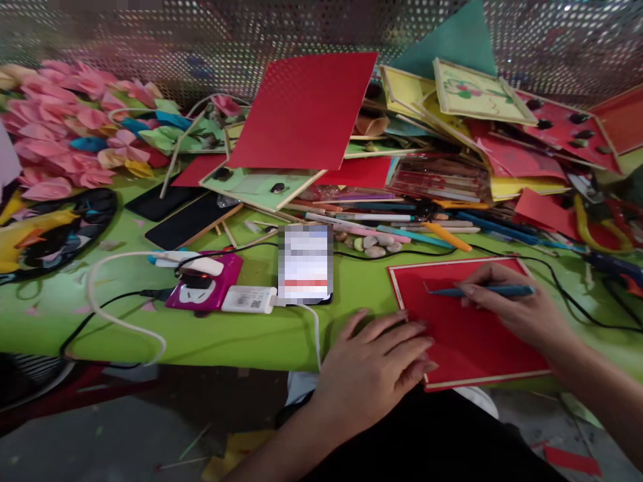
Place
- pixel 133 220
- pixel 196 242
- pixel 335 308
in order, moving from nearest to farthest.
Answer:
pixel 335 308, pixel 196 242, pixel 133 220

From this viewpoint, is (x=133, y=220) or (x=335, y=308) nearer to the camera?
(x=335, y=308)

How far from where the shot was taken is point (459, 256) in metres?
0.30

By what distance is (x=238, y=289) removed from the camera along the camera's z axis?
279 millimetres

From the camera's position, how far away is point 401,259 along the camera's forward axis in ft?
1.00

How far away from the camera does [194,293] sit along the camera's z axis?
27.5 centimetres

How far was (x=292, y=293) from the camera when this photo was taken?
0.28 m

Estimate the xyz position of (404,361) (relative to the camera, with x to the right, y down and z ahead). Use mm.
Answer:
(82, 159, 204)

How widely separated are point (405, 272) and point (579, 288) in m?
0.25

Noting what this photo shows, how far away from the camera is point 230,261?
0.30 meters

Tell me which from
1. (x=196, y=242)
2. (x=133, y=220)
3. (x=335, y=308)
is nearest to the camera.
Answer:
(x=335, y=308)

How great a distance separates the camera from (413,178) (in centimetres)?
34.6

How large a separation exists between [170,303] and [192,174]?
11.92 inches

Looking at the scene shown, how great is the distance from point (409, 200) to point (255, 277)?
28.4 cm

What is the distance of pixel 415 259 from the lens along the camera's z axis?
0.994 ft

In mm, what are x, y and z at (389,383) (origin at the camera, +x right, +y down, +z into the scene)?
(64, 177, 195)

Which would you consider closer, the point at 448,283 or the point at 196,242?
the point at 448,283

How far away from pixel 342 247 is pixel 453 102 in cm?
31.2

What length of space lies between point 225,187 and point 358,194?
0.703 ft

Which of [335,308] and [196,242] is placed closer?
[335,308]

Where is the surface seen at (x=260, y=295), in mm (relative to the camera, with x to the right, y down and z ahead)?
(-72, 87, 267)

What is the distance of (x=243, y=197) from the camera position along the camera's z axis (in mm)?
321

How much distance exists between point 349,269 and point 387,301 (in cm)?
7.7
